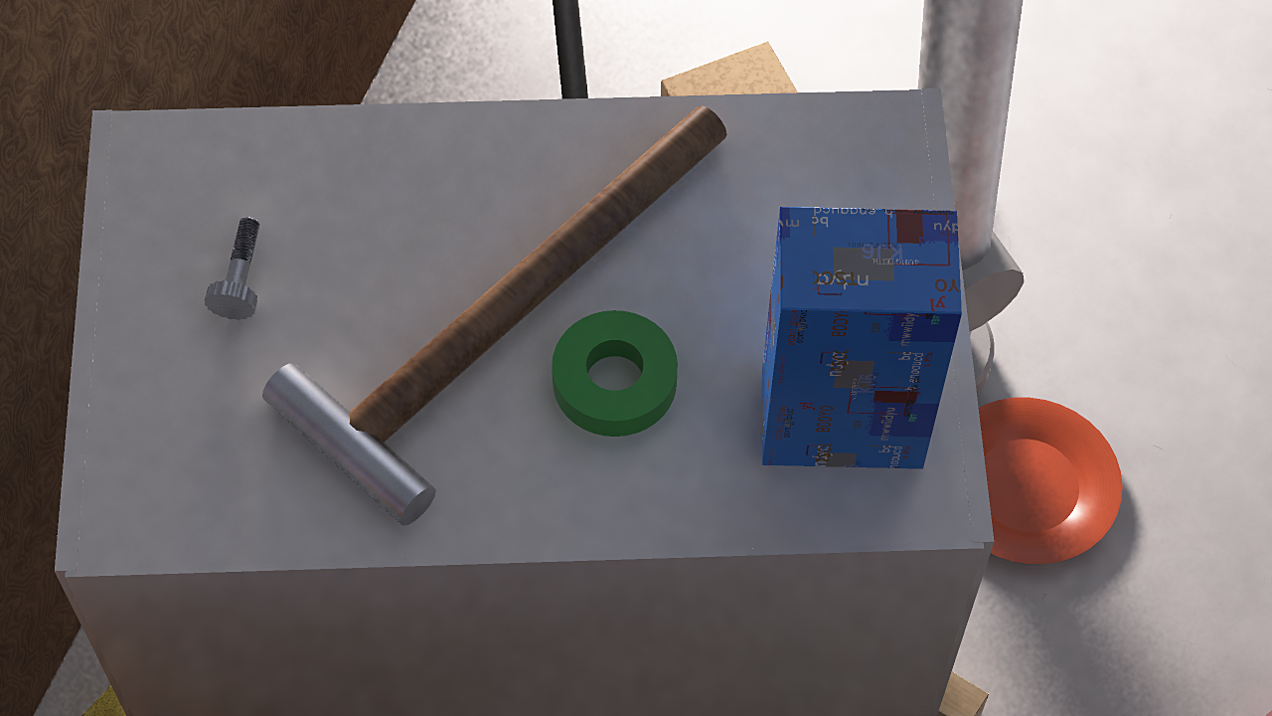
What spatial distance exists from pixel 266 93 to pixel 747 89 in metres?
0.444

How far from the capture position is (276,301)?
4.592 ft

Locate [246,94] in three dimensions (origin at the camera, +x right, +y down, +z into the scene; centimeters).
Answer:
(-34.8, -23.5, 219.1)

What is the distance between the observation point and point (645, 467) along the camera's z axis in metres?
1.351

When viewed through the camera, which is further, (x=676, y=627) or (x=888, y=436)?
(x=676, y=627)

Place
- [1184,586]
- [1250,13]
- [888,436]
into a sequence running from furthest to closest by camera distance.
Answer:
[1250,13]
[1184,586]
[888,436]

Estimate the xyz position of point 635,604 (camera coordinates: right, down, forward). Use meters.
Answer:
(0.000, 0.138, 1.379)

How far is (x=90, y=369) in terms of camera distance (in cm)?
137.7

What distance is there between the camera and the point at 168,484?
1.344m

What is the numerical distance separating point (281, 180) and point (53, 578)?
80.5 centimetres

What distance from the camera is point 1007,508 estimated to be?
1.982 meters

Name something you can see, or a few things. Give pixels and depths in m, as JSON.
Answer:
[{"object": "hammer", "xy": [478, 329], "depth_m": 1.364}, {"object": "bolt", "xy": [234, 287], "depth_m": 1.372}]

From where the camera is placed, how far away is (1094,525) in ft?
6.449

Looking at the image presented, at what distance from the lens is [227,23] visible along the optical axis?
6.856 feet

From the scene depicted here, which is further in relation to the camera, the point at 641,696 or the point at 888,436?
the point at 641,696

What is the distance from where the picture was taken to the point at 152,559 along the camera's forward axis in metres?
1.322

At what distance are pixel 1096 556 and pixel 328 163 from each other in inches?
31.76

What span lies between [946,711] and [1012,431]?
26.9 centimetres
